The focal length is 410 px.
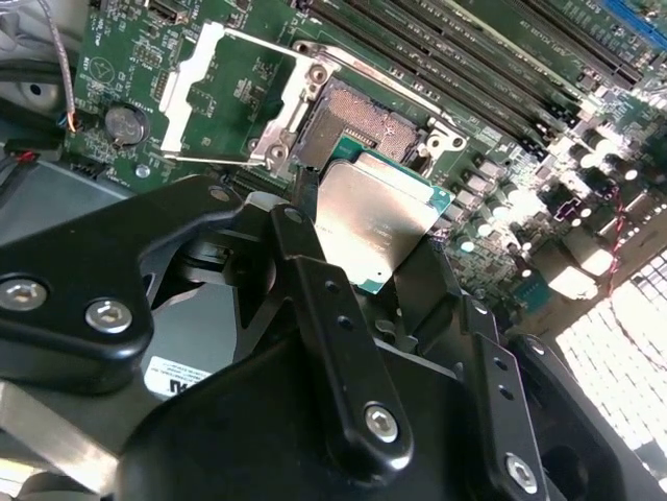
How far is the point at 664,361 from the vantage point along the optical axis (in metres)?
0.197

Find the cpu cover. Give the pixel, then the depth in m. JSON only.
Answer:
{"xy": [273, 124], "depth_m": 0.208}

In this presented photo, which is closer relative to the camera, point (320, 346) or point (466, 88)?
point (320, 346)

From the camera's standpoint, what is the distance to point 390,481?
2.38 inches

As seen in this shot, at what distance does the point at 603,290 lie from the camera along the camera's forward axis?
237mm

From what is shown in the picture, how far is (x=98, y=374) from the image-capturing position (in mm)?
58

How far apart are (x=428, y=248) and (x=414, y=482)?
92mm

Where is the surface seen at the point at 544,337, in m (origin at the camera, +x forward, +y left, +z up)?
(0.261, -0.135, -0.057)

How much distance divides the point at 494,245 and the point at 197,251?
0.210 meters

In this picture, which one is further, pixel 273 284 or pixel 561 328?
pixel 561 328

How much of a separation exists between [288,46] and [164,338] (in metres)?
0.149

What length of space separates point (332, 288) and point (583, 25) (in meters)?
0.189

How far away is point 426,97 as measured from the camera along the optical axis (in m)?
0.208

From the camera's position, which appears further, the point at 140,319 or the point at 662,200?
the point at 662,200

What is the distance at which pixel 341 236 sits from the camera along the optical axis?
0.494 ft

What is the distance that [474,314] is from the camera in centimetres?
11.6

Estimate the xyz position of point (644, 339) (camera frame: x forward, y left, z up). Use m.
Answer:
(0.209, -0.160, -0.047)

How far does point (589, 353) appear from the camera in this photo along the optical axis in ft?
0.758
